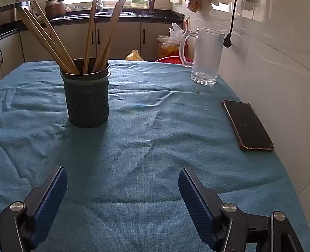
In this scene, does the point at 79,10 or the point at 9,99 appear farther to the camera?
the point at 79,10

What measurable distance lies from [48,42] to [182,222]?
1.017 ft

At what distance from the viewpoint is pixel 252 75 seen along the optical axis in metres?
0.561

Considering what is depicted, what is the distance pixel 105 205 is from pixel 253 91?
0.569 meters

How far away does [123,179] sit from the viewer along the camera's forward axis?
0.775 feet

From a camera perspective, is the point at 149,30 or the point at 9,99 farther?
the point at 149,30

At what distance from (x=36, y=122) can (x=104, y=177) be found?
0.605ft

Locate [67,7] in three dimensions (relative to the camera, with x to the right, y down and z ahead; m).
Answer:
(-0.932, -1.357, 1.634)

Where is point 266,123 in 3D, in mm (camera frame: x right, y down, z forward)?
(341, -3, 497)

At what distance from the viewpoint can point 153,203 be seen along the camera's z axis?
215mm

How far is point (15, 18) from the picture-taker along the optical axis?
108.4 centimetres

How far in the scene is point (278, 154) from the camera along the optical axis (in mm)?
434

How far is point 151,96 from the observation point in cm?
41.8

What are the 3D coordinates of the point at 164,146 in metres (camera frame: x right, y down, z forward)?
(0.015, 0.032, 0.298)

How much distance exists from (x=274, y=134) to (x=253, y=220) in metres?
0.482

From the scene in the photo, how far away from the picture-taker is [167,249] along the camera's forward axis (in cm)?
16.8

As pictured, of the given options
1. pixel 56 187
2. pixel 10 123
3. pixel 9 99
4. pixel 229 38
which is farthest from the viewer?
pixel 229 38

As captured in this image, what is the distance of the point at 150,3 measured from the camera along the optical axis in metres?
1.592

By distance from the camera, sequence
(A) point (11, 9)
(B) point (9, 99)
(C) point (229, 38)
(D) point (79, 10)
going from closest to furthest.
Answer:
1. (B) point (9, 99)
2. (C) point (229, 38)
3. (A) point (11, 9)
4. (D) point (79, 10)

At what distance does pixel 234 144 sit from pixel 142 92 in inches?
9.24

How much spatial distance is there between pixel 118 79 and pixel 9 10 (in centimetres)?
153.6

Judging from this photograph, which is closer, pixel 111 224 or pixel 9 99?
pixel 111 224

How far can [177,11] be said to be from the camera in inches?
57.98
